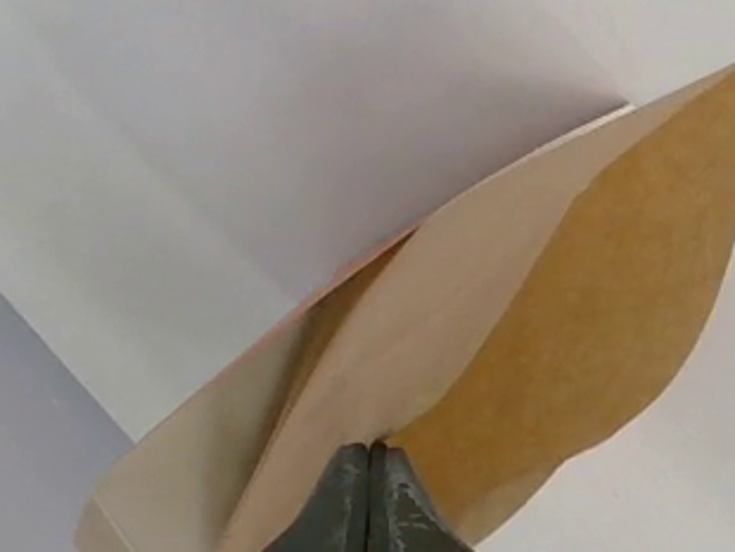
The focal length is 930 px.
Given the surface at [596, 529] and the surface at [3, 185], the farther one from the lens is the surface at [3, 185].
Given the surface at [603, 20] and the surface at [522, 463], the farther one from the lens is the surface at [603, 20].
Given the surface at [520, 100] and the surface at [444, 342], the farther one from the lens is the surface at [520, 100].
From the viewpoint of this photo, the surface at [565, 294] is 5.4in away.
